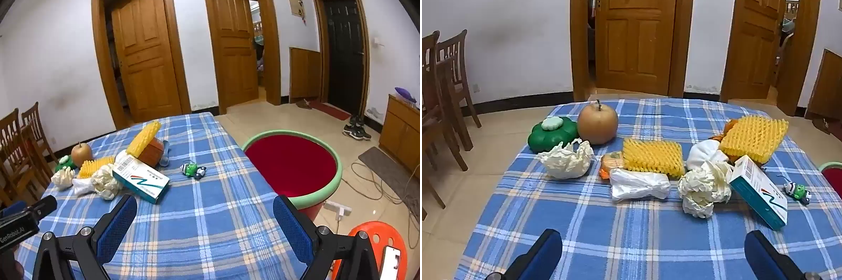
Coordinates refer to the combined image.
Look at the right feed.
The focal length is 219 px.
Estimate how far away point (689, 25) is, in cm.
148.4
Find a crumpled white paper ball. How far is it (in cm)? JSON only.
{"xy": [567, 161], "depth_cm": 25.0}
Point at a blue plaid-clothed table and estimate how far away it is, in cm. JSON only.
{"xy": [658, 271], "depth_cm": 18.8}
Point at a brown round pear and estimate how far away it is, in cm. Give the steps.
Position in the image: (598, 125)
Opposite edges: (579, 112), (616, 135)
Span in the image = √((616 - 579)² + (135 - 112)²) = 44 px
Actual span ≈ 6.8 cm
Distance from the camera = focal length × actual span / span in the image = 219 × 6.8 / 44 = 33.8 cm
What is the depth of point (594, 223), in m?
0.225
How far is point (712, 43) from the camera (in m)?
1.582
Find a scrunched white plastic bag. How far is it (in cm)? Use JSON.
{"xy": [640, 185], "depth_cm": 24.9}
